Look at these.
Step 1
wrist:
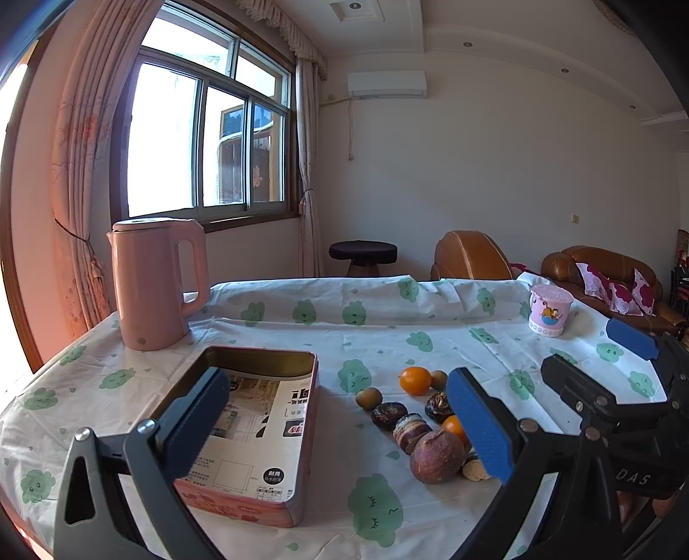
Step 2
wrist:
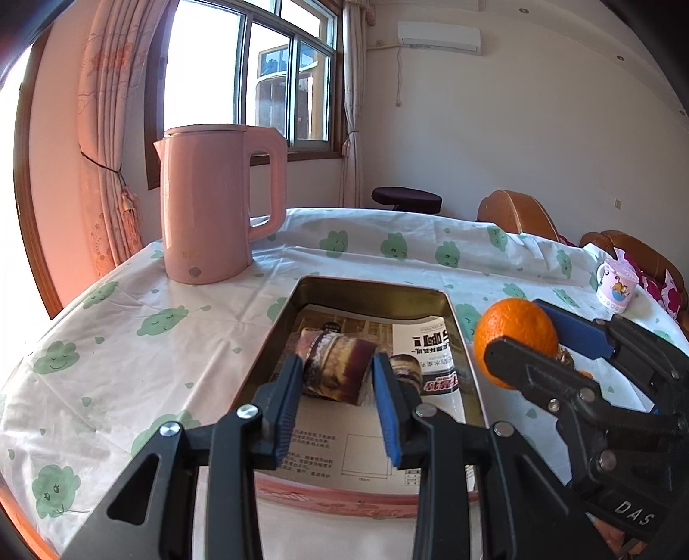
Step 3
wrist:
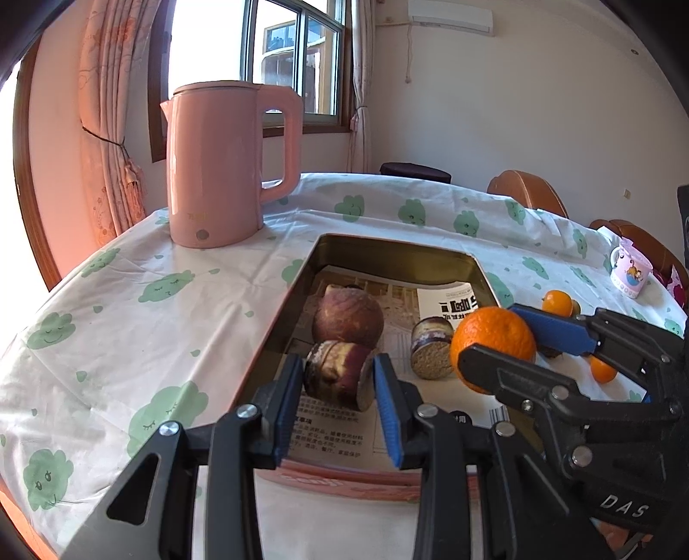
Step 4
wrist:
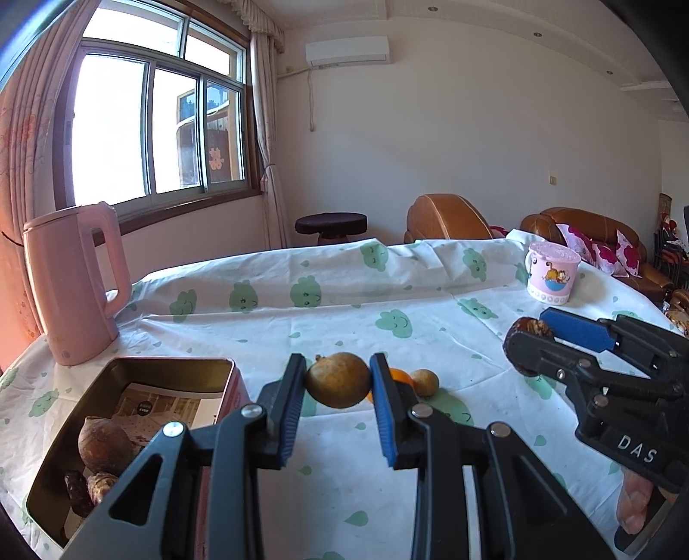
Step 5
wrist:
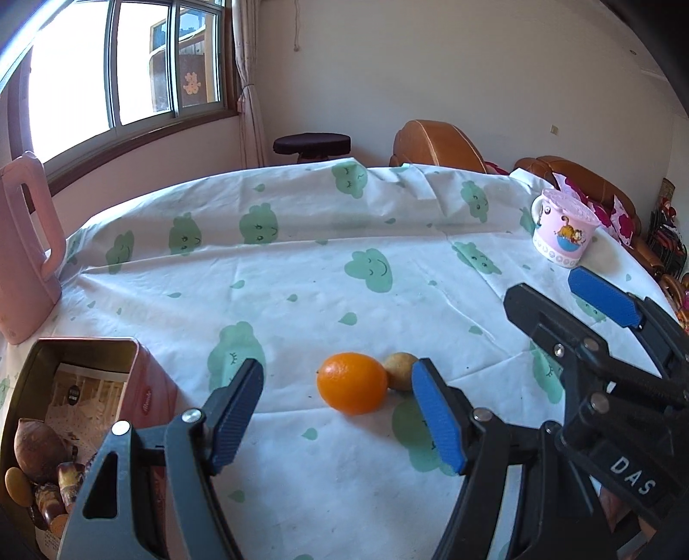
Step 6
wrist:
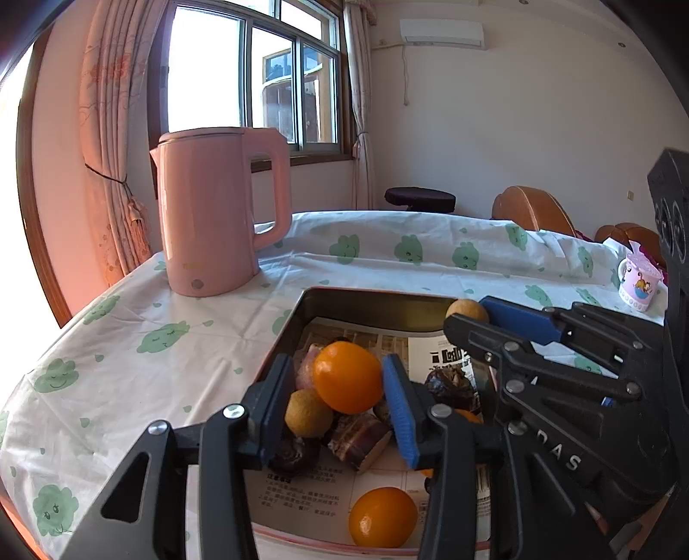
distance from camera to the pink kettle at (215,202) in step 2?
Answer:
1 ft
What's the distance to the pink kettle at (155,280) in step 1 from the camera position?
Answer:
1 ft
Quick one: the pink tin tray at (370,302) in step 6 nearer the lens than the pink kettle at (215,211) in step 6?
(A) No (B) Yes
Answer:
B
